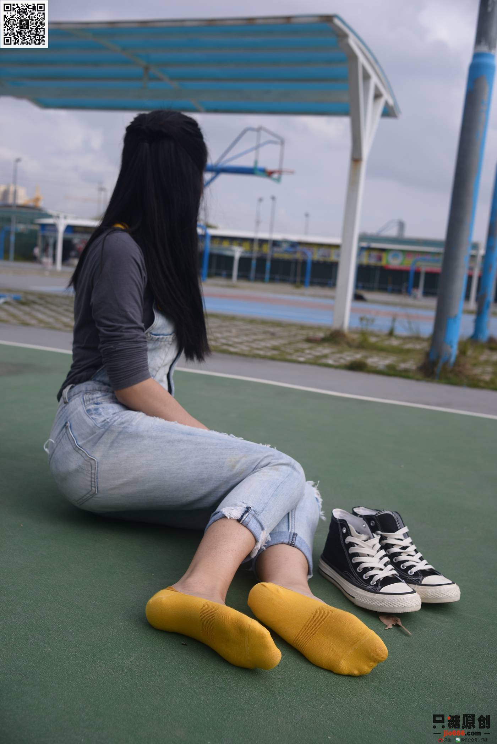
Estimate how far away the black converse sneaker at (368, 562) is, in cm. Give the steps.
Opposite edges: (333, 509), (417, 610)
Real size parallel to the image plane ≈ 25.9 cm
Size in pixels = √((417 - 333)² + (610 - 509)²) = 131 px
Focal length ≈ 720 px
Distance from the camera = focal length · real size / size in pixels = 720 · 25.9 / 131 = 142.4 cm
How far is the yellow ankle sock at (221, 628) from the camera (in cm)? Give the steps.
Opposite edges: (150, 598), (281, 658)
Real size parallel to the image plane ≈ 22.8 cm
Size in pixels = √((281 - 150)² + (658 - 598)²) = 144 px
Distance from the camera = focal length · real size / size in pixels = 720 · 22.8 / 144 = 114.0 cm
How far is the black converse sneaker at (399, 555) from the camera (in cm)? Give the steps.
Opposite edges: (367, 507), (445, 602)
Real size parallel to the image plane ≈ 25.0 cm
Size in pixels = √((445 - 367)² + (602 - 507)²) = 123 px
Distance from the camera = focal length · real size / size in pixels = 720 · 25.0 / 123 = 146.3 cm
